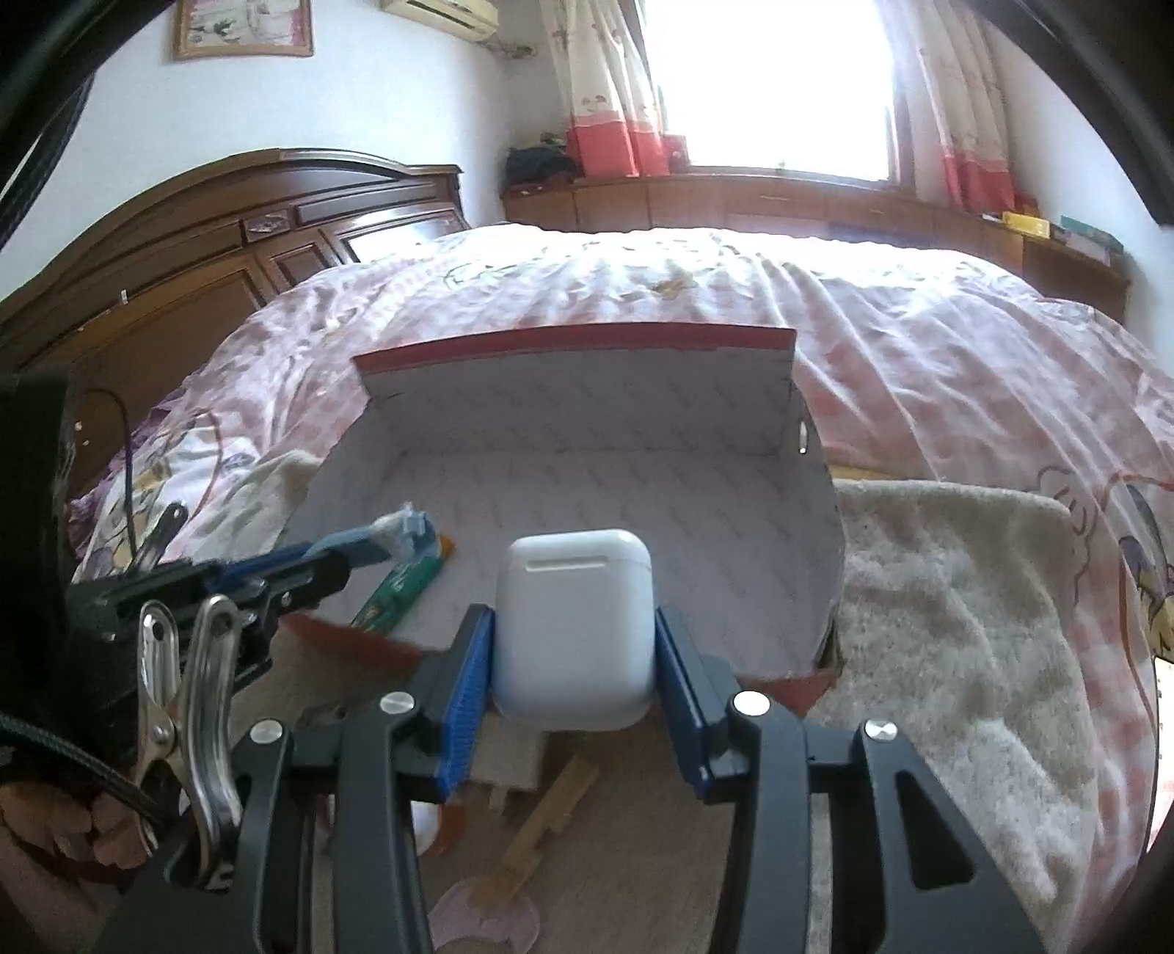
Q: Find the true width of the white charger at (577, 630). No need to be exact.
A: Maybe 4 centimeters.
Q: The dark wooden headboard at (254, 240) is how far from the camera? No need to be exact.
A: Estimated at 85 centimeters.
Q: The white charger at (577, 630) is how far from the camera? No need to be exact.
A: Approximately 10 centimeters.
